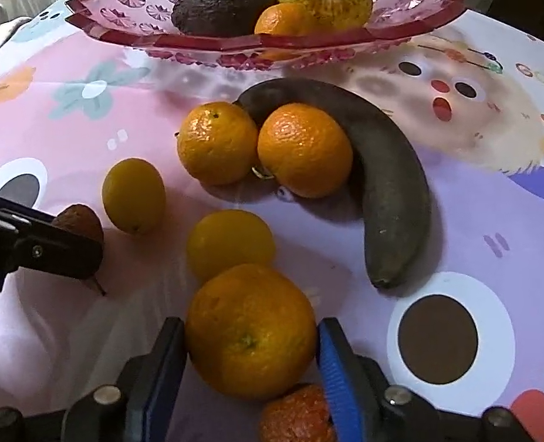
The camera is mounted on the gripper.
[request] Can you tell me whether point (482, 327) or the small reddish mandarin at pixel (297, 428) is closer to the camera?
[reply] the small reddish mandarin at pixel (297, 428)
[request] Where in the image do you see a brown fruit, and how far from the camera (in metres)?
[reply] (80, 219), 0.147 meters
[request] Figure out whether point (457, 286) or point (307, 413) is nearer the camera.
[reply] point (307, 413)
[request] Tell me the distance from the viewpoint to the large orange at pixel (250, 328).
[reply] approximately 0.106 meters
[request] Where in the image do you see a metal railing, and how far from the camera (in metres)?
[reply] no metal railing in view
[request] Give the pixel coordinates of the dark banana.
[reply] (391, 193)
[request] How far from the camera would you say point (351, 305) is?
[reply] approximately 0.149 meters
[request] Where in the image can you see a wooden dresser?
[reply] no wooden dresser in this image
